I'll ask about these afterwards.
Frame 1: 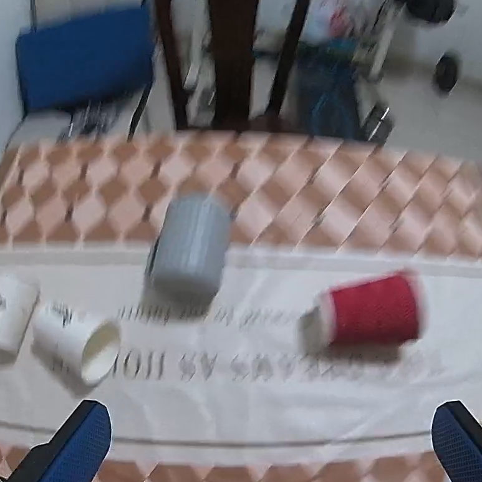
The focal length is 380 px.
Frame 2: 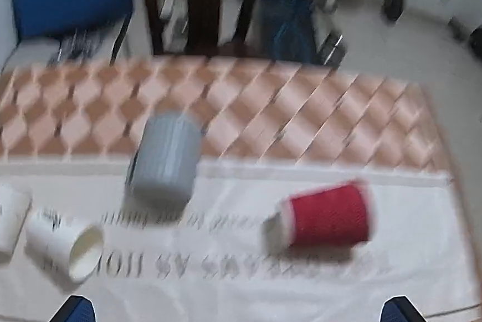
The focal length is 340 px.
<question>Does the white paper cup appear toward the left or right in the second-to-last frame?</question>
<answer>left</answer>
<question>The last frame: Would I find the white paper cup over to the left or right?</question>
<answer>left</answer>
